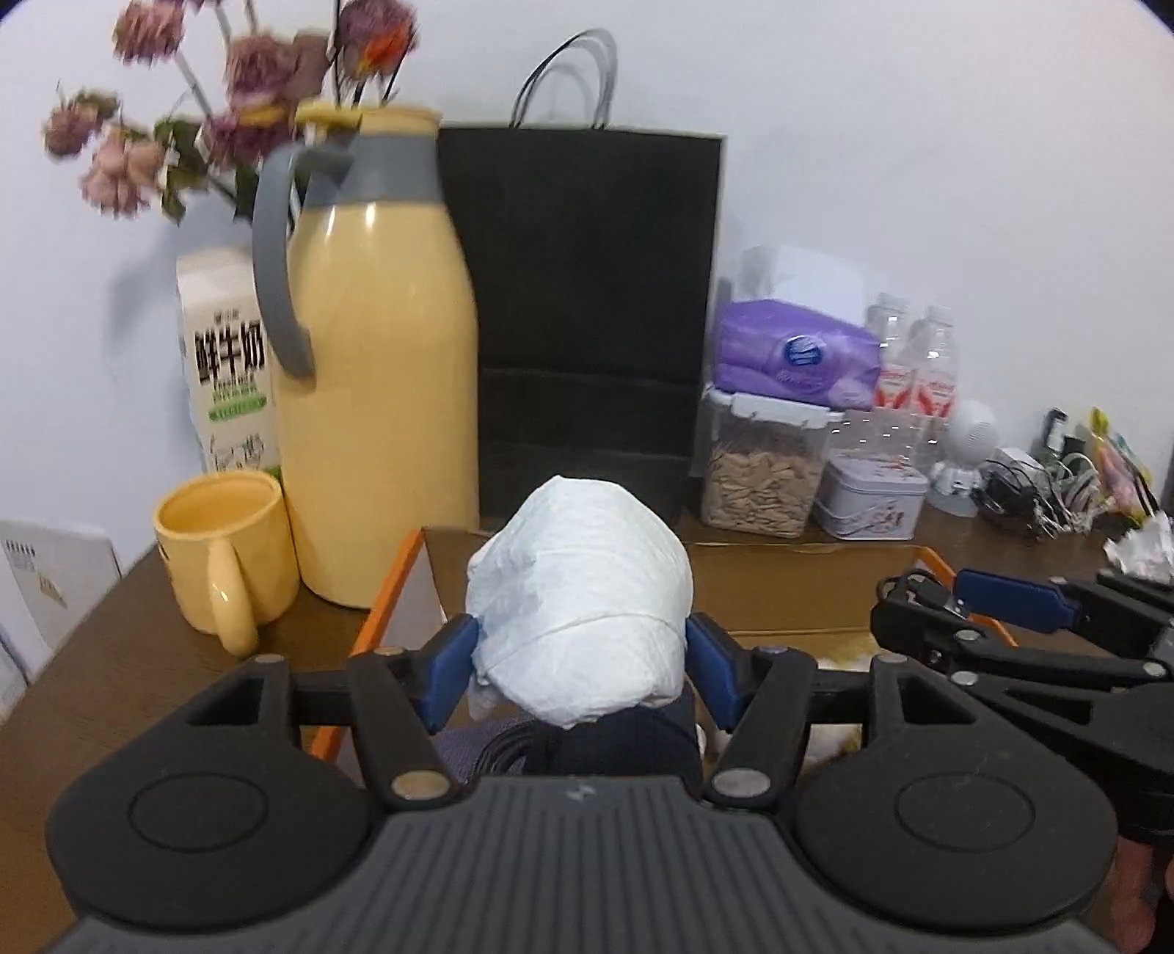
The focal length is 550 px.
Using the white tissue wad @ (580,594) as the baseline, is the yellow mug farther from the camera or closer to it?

farther

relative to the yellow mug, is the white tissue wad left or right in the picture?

right

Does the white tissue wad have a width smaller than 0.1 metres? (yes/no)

yes

